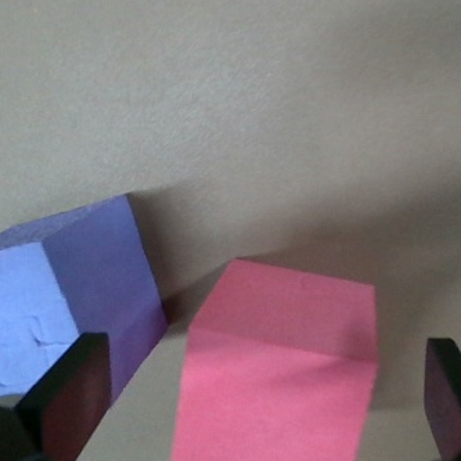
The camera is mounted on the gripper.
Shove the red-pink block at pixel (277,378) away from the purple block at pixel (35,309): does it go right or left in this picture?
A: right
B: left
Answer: A: right
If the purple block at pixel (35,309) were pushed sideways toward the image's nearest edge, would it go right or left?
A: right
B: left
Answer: B: left
